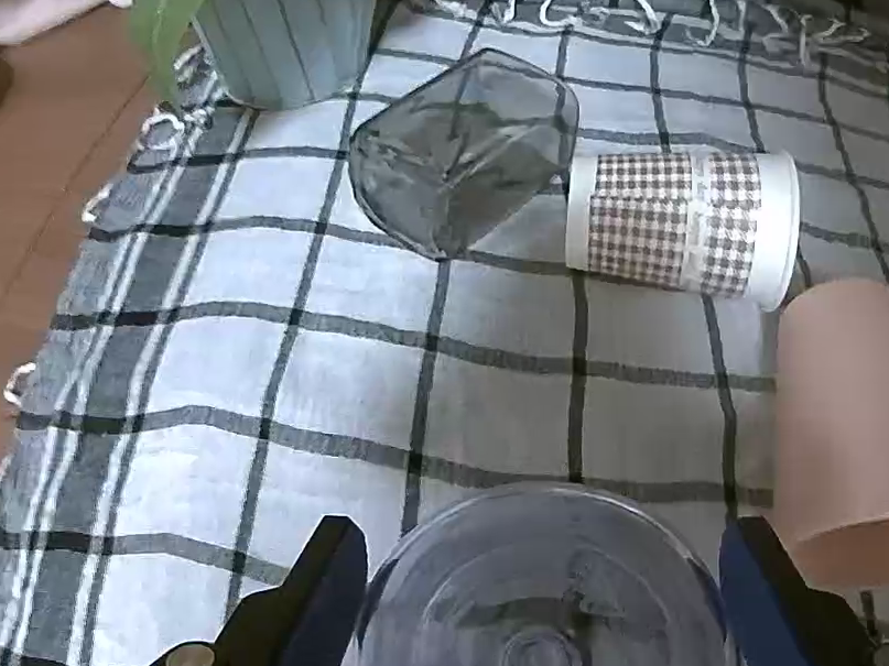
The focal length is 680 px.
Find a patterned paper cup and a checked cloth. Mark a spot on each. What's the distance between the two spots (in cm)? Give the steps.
Patterned paper cup: at (700, 221), depth ≈ 25.9 cm
Checked cloth: at (247, 366), depth ≈ 25.9 cm
Gap in the image plane ≈ 19.1 cm
Depth gap = 25.9 - 25.9 = 0.0 cm
Distance = √(gap in the image plane² + depth gap²) = √(19.1² + 0.0²) = 19.1 cm
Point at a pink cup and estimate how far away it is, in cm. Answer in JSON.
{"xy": [870, 490], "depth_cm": 18.6}
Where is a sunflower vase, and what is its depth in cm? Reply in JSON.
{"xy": [283, 28], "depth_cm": 30.2}
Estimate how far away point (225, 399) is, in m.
0.249
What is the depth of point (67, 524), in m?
0.212
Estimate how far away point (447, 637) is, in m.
0.099
